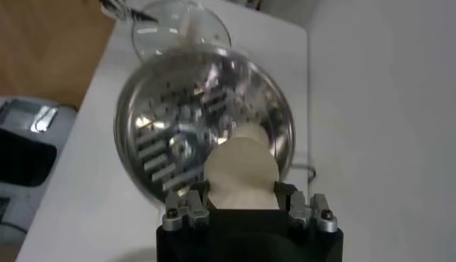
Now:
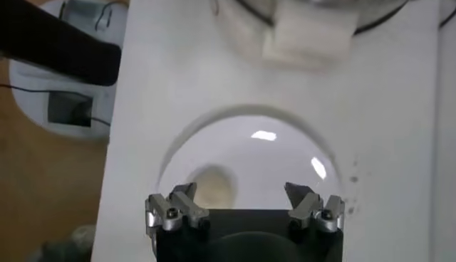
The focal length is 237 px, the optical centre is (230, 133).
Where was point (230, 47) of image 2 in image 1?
[145, 195]
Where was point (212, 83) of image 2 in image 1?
[125, 227]
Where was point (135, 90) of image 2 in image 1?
[48, 233]
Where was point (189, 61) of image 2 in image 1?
[106, 206]
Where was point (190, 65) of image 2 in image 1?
[107, 210]
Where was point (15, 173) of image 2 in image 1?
out of view
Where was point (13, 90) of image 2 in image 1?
out of view
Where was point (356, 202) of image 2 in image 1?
out of view
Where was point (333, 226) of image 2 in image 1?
on the gripper
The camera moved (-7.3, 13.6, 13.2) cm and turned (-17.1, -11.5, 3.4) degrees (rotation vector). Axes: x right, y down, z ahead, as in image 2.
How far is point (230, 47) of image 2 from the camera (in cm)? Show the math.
In image 1: (145, 195)
Lens distortion: small
Without the rotation = (145, 195) rotated by (17.1, 11.5, -3.4) degrees = (199, 125)
Parallax in y = 125 - 47 = 78 px
Pixels from centre = 125 - 133 = -8 px
Depth = (focal length · move down - pixels from centre · move ahead) / parallax = (237 · 13.6 - (-8) · 13.2) / 78 = (3223.2 - (-105.6)) / 78 = 3328.8 / 78 = 42.7 cm
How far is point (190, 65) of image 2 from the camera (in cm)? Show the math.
In image 1: (107, 210)
Lens distortion: small
Without the rotation = (107, 210) rotated by (17.1, 11.5, -3.4) degrees = (169, 139)
Parallax in y = 139 - 65 = 74 px
Pixels from centre = 139 - 133 = 6 px
Depth = (focal length · move down - pixels from centre · move ahead) / parallax = (237 · 13.6 - 6 · 13.2) / 74 = (3223.2 - 79.2) / 74 = 3144 / 74 = 42.5 cm
